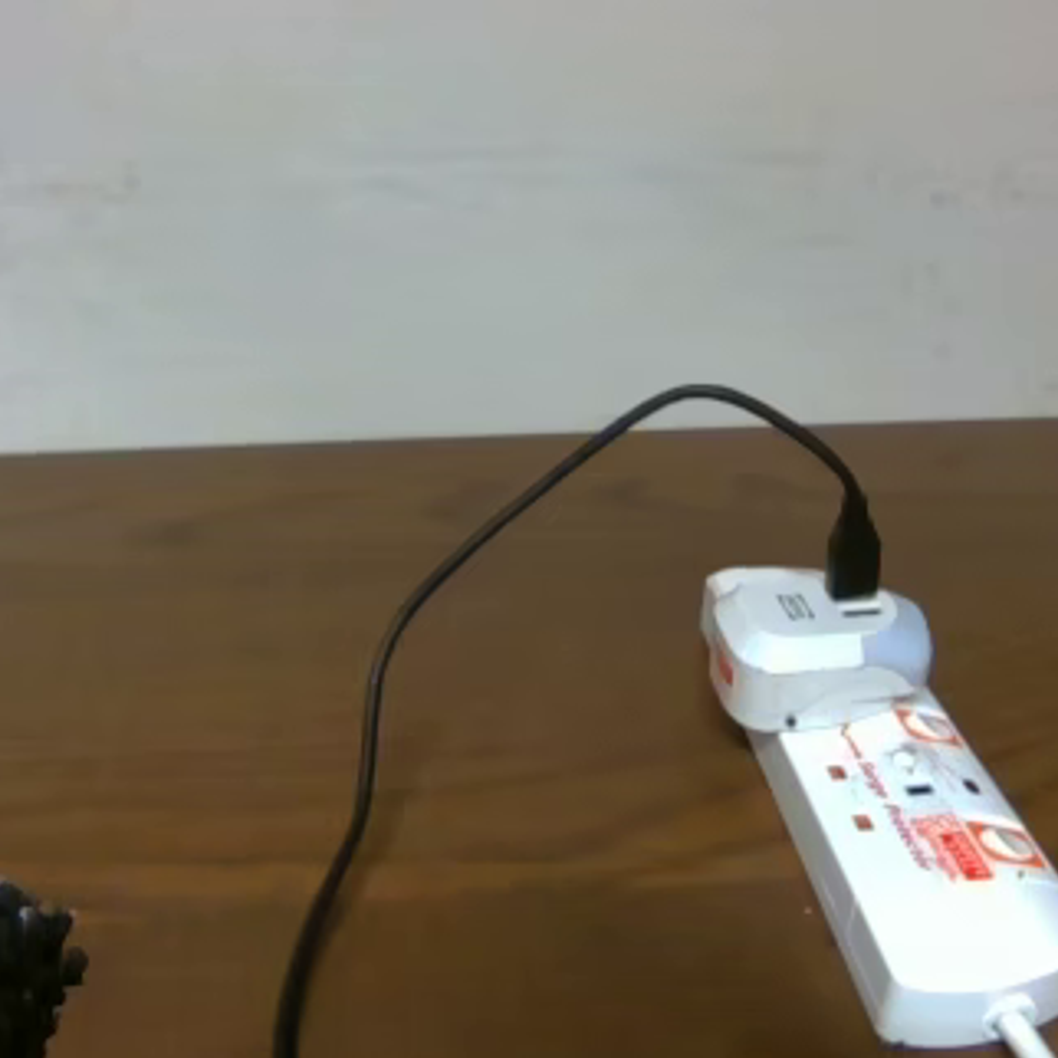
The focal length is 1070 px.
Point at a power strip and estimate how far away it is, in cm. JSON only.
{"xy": [967, 934], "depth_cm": 27.8}
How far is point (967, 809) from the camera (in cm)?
31.8
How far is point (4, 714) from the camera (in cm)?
39.9
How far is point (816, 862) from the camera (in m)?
0.319
